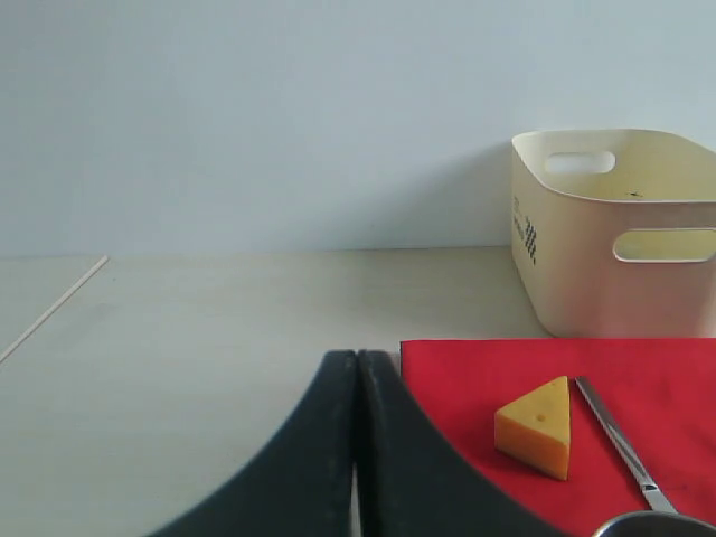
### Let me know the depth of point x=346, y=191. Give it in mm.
Point x=346, y=191 sits about 677 mm away.

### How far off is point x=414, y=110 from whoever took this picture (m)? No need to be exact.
About 0.63 m from the camera.

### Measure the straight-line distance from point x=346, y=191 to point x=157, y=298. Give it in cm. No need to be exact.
Just about 25 cm.

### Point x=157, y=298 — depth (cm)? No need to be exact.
The camera is 62 cm from point x=157, y=298.

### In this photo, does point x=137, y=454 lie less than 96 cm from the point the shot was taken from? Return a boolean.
true

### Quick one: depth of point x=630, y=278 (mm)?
Somewhere near 463 mm.

